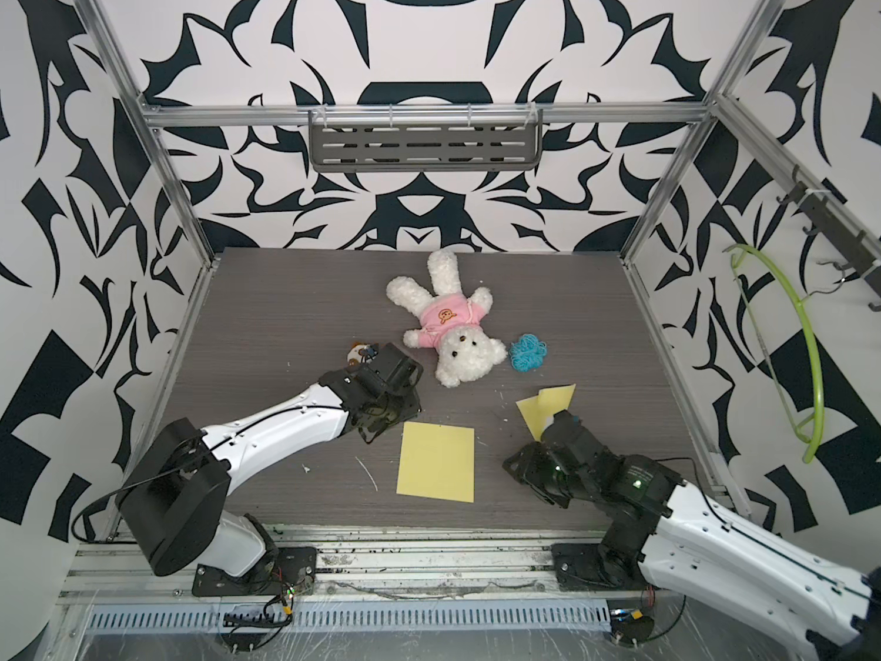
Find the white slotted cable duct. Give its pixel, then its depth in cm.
(457, 614), 71.7 cm
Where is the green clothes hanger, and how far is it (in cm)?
(798, 431), 68.9 cm
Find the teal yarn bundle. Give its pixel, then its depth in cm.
(528, 354), 100.0 cm
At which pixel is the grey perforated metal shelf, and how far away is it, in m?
(388, 139), 0.968 m
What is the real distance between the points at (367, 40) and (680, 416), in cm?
99.6
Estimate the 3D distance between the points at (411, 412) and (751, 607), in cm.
48.9
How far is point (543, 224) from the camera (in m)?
1.200
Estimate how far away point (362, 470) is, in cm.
86.3
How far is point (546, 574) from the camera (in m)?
0.764
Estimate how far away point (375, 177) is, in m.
1.088
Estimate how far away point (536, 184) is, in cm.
110.7
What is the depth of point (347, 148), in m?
1.016
